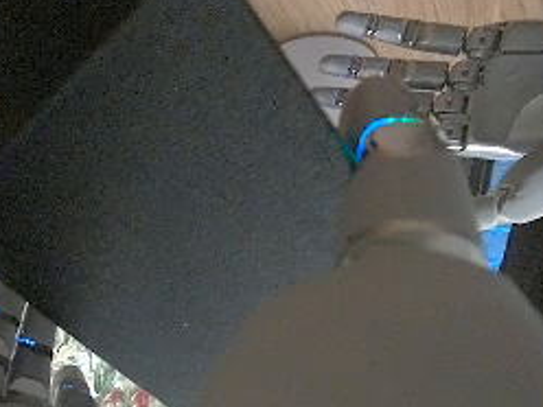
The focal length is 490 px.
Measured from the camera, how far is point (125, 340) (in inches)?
5.70

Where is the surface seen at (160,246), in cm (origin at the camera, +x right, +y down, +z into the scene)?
(-2.9, 1.0, 12.6)

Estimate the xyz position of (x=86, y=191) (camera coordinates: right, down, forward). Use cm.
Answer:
(-4.5, -0.4, 11.5)

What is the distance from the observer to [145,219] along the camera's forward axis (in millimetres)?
121

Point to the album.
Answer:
(121, 147)

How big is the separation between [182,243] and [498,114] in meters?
0.361

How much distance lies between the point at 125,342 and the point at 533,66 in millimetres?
379

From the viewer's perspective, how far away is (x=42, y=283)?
129 mm

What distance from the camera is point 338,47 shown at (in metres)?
0.642

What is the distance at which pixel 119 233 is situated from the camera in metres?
0.122

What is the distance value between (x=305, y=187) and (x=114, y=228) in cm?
4.7

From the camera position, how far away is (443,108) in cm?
45.4

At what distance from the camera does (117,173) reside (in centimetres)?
11.4

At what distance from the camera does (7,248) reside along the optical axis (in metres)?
0.120
